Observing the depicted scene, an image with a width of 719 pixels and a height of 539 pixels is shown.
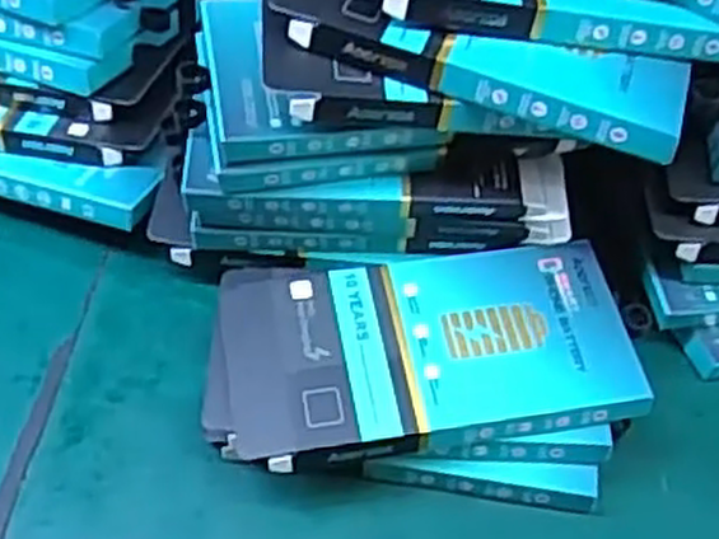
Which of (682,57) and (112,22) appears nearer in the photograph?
(682,57)

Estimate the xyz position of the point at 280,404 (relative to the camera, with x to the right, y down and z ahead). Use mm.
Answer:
(-28, 49, 363)

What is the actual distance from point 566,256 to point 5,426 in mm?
232

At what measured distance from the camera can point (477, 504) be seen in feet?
1.242

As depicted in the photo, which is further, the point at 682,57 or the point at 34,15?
the point at 34,15

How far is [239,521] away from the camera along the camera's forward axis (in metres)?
0.372

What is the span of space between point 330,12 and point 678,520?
0.230 metres

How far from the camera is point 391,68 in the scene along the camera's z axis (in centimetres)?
35.9

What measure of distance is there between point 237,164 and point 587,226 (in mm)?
176

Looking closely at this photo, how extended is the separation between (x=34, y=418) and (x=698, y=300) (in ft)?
0.891

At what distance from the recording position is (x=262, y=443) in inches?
13.95

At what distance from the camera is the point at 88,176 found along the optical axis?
43.9 centimetres

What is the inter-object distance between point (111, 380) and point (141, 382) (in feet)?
0.041

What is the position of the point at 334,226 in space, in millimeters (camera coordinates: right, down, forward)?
(-10, -17, 406)

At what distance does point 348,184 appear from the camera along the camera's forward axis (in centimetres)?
39.2

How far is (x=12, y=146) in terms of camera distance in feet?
1.456

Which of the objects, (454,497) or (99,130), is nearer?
(454,497)

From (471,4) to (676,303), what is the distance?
0.153 meters

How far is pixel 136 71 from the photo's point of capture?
0.454 meters

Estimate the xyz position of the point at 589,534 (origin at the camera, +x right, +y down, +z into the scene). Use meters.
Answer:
(0.086, 0.099, 0.374)

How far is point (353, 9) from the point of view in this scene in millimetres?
365
